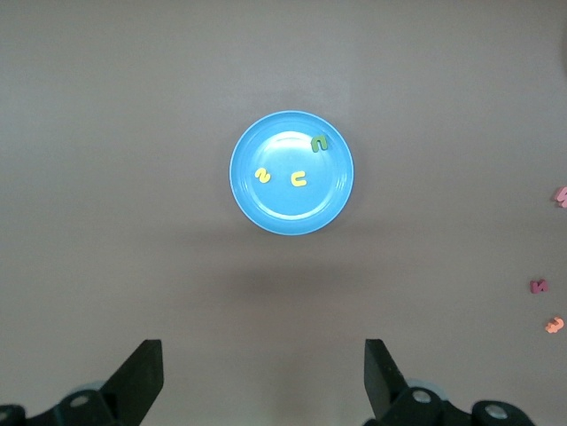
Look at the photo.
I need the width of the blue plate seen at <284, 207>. 19.8 centimetres
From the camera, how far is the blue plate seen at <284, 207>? 57.3 centimetres
